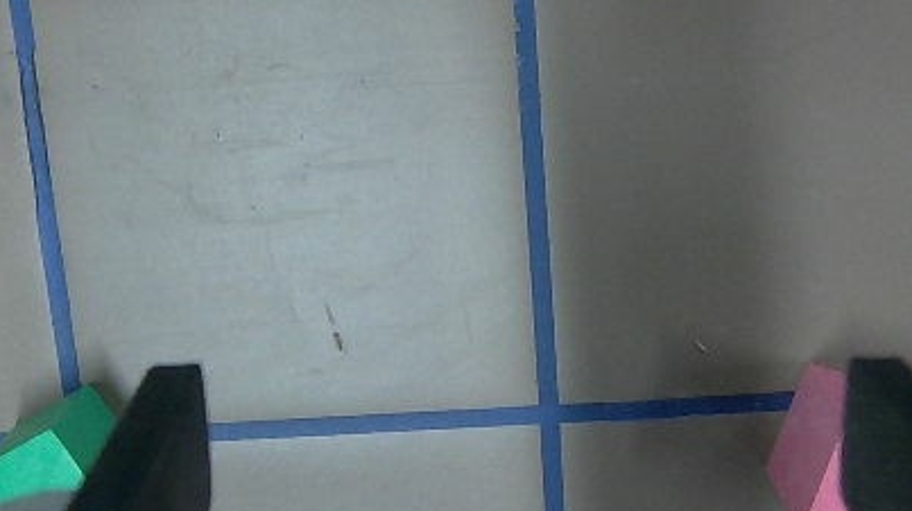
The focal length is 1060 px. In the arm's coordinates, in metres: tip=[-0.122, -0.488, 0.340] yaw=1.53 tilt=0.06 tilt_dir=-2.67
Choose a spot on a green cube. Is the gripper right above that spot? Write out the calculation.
Green cube: at (48, 448)
Spot straight below the gripper: (511, 91)
Error right in the picture ≈ -0.222 m
Error up in the picture ≈ -0.163 m
Picture right, in the arm's axes = (cos(yaw), sin(yaw)) = (cos(1.53), sin(1.53)) = (0.041, 0.999)
Picture up, in the arm's axes = (-sin(yaw), cos(yaw)) = (-0.999, 0.041)
Move = error right · picture right + error up · picture up = -0.222 · (0.041, 0.999) + (-0.163) · (-0.999, 0.041) = (0.154, -0.228) m
New position = tip + move = (-0.122, -0.488) + (0.154, -0.228) = (0.032, -0.716) m
Distance to move = √(0.154² + (-0.228)²) = 0.275 m
Lined up (within 0.02 m)? 0.275 ≥ 0.02, so no
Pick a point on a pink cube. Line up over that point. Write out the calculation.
Pink cube: at (813, 457)
Spot straight below the gripper: (511, 91)
Error right in the picture ≈ 0.136 m
Error up in the picture ≈ -0.167 m
Picture right, in the arm's axes = (cos(yaw), sin(yaw)) = (cos(1.53), sin(1.53)) = (0.041, 0.999)
Picture up, in the arm's axes = (-sin(yaw), cos(yaw)) = (-0.999, 0.041)
Move = error right · picture right + error up · picture up = 0.136 · (0.041, 0.999) + (-0.167) · (-0.999, 0.041) = (0.172, 0.129) m
New position = tip + move = (-0.122, -0.488) + (0.172, 0.129) = (0.050, -0.359) m
Distance to move = √(0.172² + 0.129²) = 0.215 m
Lined up to begin with (within 0.02 m)? 0.215 ≥ 0.02, so no
